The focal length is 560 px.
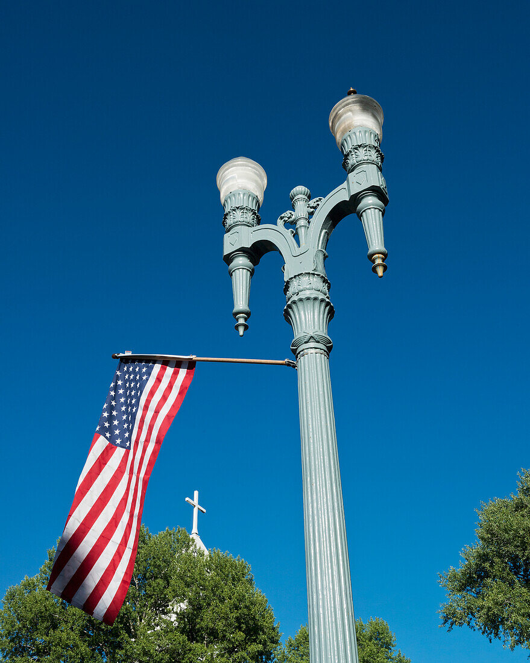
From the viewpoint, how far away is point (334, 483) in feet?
14.9

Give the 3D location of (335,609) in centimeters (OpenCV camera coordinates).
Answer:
(50, 197, 396)

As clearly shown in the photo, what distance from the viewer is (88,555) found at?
18.5 ft

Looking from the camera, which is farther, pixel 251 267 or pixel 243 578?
pixel 243 578

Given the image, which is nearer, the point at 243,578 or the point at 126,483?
the point at 126,483

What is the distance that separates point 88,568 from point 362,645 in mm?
28944

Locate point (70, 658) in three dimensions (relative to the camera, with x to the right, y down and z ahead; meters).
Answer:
(-6.48, 10.88, 18.67)

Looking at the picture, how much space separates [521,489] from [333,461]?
2126 centimetres

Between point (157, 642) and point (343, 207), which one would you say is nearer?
point (343, 207)

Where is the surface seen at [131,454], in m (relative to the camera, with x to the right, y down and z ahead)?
(-1.45, 1.34, 6.12)

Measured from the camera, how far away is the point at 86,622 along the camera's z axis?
19641 mm

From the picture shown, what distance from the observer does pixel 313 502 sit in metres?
4.43

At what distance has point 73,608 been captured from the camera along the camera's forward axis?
19953 mm

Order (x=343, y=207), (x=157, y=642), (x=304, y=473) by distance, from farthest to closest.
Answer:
(x=157, y=642), (x=343, y=207), (x=304, y=473)

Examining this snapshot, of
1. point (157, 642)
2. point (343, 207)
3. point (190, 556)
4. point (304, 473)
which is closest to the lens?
point (304, 473)

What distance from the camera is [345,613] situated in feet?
13.0

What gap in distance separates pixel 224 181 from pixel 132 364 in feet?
8.32

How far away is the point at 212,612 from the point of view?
19766 mm

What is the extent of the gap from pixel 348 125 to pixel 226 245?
2014 mm

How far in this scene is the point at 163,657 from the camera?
18.3 meters

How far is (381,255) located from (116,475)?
11.8ft

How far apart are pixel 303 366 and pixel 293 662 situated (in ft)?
90.4

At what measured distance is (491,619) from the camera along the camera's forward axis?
20078 mm
